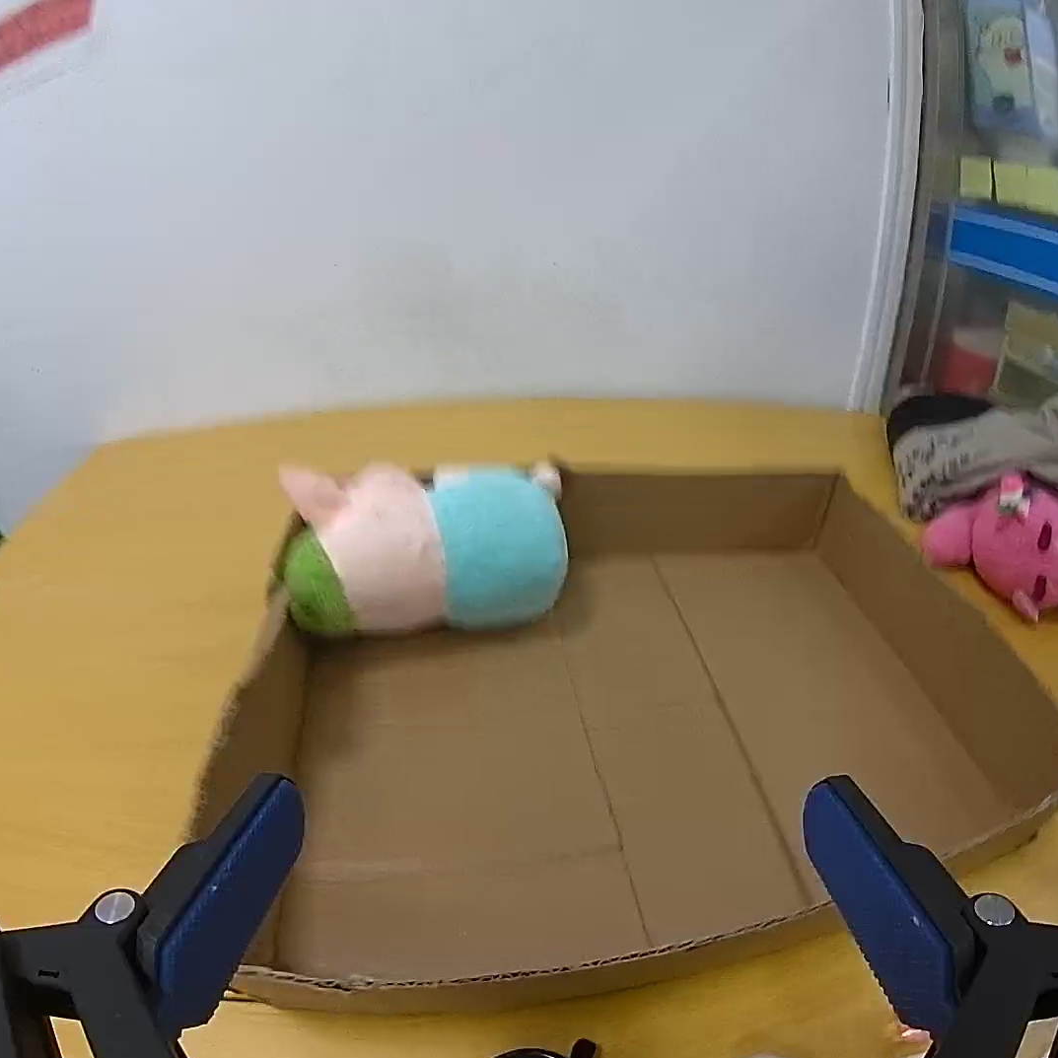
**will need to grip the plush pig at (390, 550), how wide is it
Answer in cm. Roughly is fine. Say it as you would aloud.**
Nine centimetres.

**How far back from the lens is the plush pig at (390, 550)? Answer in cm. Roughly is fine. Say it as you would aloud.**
Thirty-three centimetres.

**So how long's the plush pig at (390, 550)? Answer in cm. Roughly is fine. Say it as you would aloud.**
Seventeen centimetres.

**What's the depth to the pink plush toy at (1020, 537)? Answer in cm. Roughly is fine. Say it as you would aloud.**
Forty-five centimetres.

